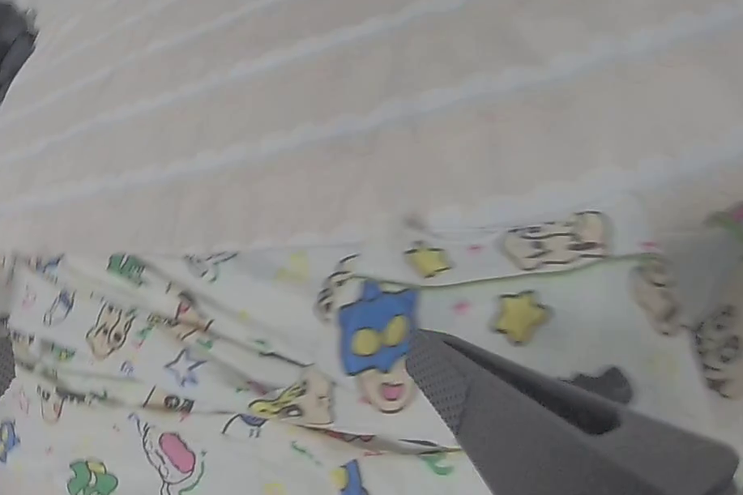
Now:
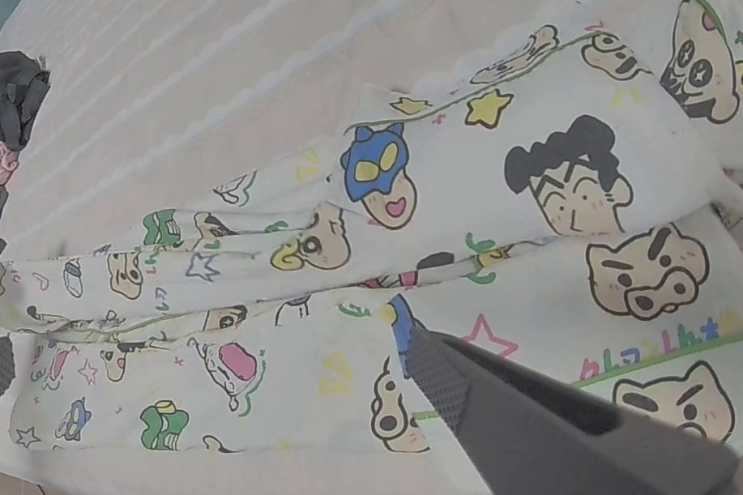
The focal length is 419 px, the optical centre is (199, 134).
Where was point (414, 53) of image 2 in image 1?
[442, 176]
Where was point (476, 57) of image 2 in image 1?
[508, 205]
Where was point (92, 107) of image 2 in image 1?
[75, 93]
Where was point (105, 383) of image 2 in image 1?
[39, 419]
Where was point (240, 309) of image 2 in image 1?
[188, 402]
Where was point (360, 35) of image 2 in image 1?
[387, 129]
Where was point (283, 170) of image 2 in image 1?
[266, 265]
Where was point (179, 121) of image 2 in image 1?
[164, 150]
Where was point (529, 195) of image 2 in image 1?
hidden
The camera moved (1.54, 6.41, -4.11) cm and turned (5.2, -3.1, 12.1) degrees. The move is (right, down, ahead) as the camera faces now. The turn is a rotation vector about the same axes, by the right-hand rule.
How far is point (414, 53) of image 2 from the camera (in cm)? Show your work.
Match in image 1: (442, 176)
Lens distortion: too large to triangulate
Estimated depth ≈ 24.8 cm
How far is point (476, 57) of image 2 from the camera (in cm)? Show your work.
Match in image 1: (508, 205)
Lens distortion: too large to triangulate
Estimated depth ≈ 21.5 cm
